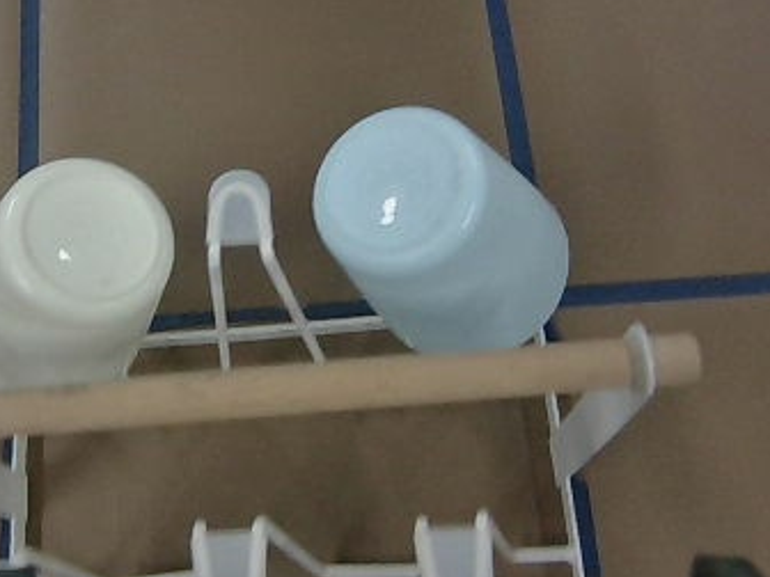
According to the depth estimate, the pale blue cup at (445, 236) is 34 cm from the camera.
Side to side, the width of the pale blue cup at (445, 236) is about 7 cm.
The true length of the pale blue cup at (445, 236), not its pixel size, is 10 cm.
